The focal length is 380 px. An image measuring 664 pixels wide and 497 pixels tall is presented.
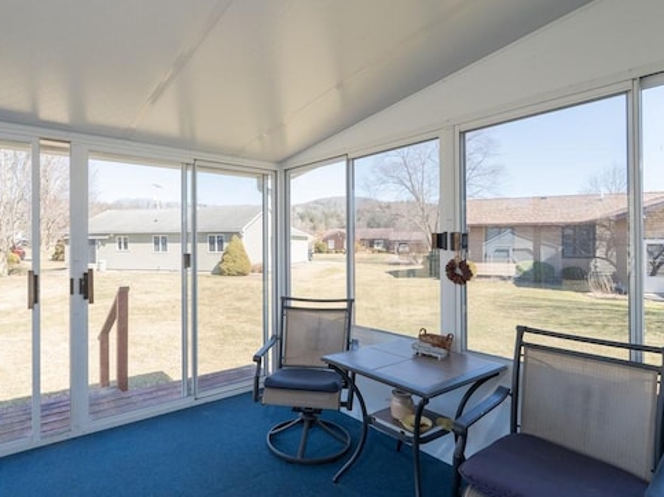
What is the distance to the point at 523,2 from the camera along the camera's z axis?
6.47ft

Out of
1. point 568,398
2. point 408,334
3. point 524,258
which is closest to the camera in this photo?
point 568,398

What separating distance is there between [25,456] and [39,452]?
80mm

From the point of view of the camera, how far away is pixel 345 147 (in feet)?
11.2

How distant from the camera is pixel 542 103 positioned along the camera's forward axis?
2345mm

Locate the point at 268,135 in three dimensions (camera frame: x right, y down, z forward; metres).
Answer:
(-0.55, -0.97, 3.19)

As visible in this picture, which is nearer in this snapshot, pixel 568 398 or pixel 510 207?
pixel 568 398

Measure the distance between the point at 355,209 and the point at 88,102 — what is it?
7.25 feet

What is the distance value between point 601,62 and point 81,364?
3869mm

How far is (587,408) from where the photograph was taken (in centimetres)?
196

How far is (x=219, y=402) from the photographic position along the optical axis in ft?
11.4

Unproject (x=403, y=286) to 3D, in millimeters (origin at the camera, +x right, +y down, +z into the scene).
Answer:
(544, 294, 3092)

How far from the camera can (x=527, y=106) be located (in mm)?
2395

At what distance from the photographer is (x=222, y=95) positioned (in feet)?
7.80

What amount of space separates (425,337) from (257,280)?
76.6 inches

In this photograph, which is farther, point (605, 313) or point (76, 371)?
point (76, 371)

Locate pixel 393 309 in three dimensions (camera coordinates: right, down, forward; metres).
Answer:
(0.48, 0.49, 3.17)

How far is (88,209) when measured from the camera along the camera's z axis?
9.24ft

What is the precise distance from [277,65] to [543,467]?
2360mm

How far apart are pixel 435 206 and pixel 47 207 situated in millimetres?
2900

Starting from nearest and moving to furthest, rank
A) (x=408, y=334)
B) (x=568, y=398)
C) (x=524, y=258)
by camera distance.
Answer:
(x=568, y=398)
(x=524, y=258)
(x=408, y=334)

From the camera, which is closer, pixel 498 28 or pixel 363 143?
pixel 498 28

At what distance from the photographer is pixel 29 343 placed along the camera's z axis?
2610mm
